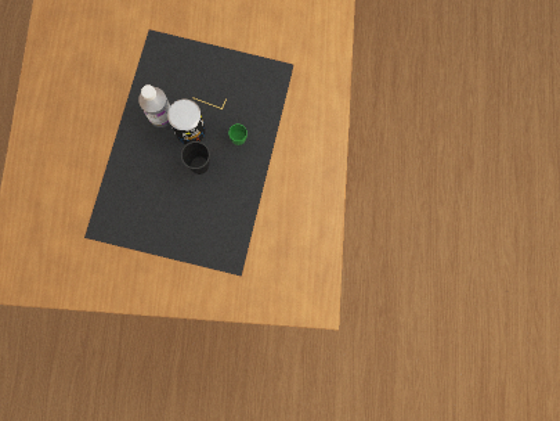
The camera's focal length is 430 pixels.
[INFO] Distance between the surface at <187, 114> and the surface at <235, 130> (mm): 149
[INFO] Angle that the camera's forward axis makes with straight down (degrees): 11
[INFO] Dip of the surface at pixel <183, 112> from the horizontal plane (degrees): 0
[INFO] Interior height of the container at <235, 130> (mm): 33
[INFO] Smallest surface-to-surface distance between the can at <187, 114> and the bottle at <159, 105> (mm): 18
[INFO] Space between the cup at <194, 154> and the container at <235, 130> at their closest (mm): 69
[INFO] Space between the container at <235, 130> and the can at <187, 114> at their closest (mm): 61
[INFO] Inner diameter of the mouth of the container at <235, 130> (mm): 41
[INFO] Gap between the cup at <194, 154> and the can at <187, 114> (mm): 20
